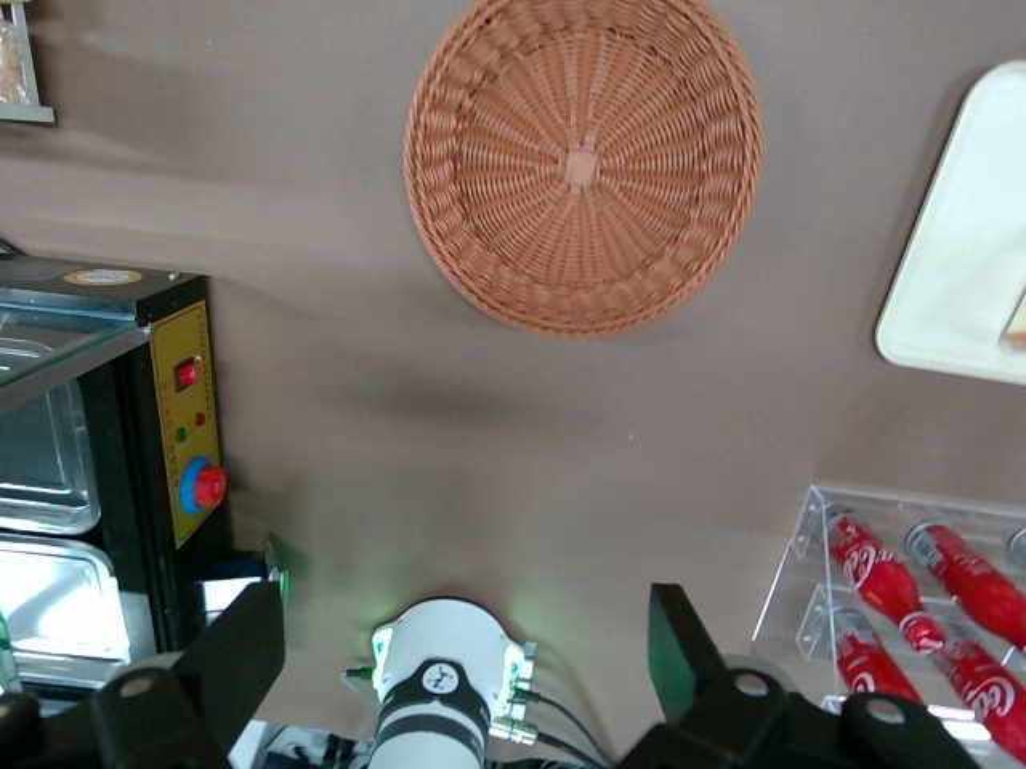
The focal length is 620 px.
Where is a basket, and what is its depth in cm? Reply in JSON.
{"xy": [585, 132], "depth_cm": 54.2}
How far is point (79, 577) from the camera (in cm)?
63.0
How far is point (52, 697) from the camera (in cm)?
66.7
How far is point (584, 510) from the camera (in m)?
0.700
